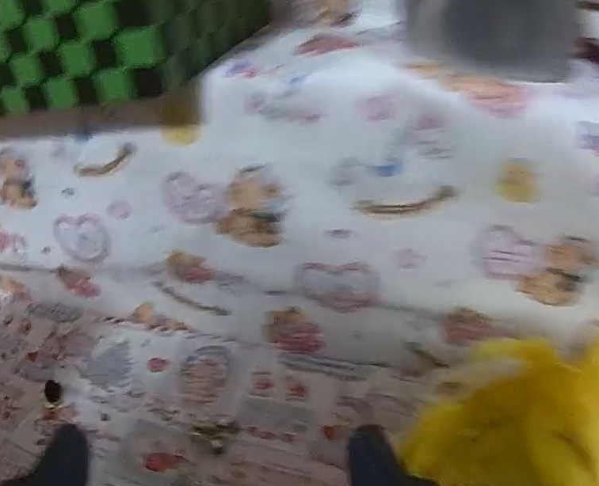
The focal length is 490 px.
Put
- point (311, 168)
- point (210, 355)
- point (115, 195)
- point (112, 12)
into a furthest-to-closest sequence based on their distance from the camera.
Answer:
point (210, 355) > point (115, 195) > point (311, 168) > point (112, 12)

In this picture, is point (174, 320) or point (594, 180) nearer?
point (594, 180)

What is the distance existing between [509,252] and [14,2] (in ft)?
0.705

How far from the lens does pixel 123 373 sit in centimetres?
23.6

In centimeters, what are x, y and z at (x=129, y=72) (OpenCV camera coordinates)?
(-5.8, -6.2, 15.7)

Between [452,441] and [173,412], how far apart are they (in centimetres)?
12.9

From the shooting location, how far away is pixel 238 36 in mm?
217

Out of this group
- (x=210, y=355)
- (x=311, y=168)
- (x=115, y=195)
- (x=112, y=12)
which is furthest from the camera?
(x=210, y=355)

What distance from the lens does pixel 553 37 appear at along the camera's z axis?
0.506 feet

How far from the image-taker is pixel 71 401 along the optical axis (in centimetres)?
22.0

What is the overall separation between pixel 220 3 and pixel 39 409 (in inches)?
8.60

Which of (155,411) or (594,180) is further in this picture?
(155,411)

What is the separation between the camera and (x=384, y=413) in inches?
8.35

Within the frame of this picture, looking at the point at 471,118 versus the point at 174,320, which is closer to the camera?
the point at 471,118

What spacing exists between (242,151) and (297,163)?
0.073ft

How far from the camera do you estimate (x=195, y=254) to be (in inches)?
8.80

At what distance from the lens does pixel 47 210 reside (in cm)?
23.1

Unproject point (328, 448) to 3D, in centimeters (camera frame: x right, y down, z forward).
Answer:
(1.5, 8.8, 19.8)

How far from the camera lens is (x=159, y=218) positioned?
0.708 ft

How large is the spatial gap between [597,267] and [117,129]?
0.682 ft

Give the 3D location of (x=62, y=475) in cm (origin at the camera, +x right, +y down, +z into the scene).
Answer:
(-5.1, 5.0, 8.8)

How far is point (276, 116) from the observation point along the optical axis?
0.178 meters

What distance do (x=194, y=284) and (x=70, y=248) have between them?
0.073 metres
